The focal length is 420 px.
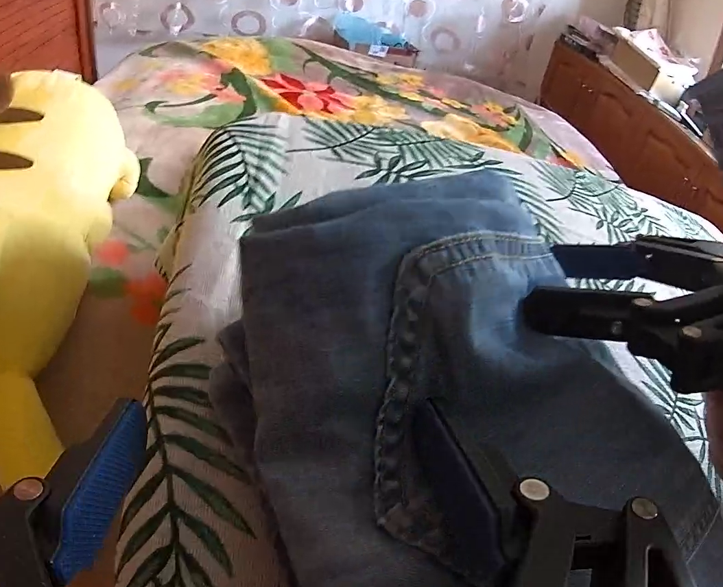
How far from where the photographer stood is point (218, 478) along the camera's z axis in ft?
0.412

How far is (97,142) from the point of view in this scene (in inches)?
14.61

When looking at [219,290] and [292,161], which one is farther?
[292,161]

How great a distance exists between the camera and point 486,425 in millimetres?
113

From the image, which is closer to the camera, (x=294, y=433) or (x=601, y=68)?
(x=294, y=433)

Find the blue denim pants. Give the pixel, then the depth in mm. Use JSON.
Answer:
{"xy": [428, 358], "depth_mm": 117}

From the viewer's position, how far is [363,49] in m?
1.587

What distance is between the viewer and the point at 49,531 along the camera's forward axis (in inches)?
2.00

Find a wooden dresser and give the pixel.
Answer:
(632, 125)

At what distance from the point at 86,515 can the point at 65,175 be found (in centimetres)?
39.5

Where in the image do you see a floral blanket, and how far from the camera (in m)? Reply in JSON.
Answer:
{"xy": [325, 90], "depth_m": 0.996}

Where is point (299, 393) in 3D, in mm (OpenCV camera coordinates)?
(-17, 27, 113)

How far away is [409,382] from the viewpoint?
4.49 inches

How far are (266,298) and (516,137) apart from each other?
116.0 cm

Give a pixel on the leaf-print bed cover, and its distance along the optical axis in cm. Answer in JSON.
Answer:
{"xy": [195, 522], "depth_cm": 11.3}

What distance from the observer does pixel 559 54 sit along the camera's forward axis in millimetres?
1816

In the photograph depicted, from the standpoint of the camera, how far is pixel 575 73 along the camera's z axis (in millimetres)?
1732

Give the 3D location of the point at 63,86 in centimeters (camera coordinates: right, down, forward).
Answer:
(-31.2, -23.3, 33.5)

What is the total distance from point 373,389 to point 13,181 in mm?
378

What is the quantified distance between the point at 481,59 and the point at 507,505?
2214mm
